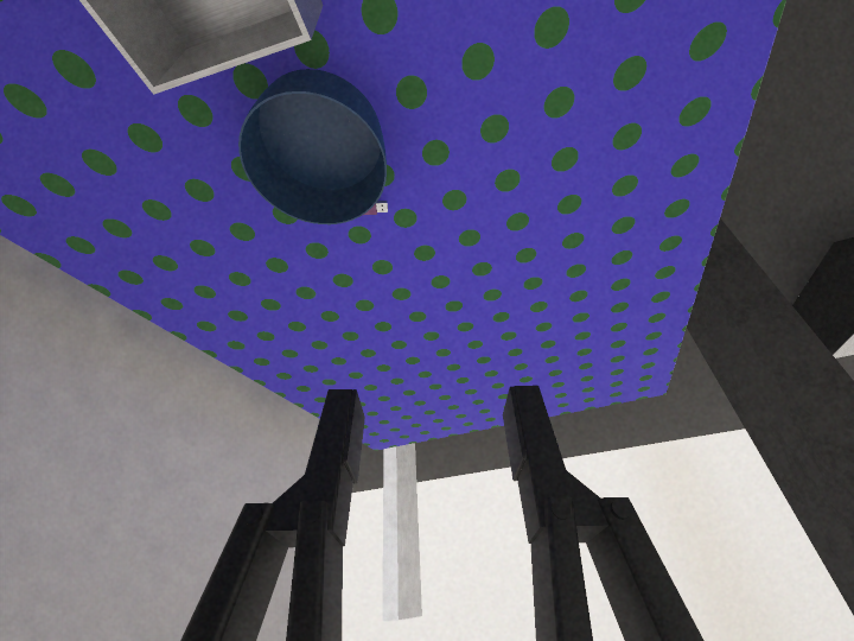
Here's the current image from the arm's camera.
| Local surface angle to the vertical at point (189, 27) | 90° |
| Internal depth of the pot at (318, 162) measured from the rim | 49 millimetres |
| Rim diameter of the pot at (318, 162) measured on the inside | 115 millimetres |
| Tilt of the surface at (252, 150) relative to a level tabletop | 85° |
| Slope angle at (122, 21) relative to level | 90° |
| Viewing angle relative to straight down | 54° |
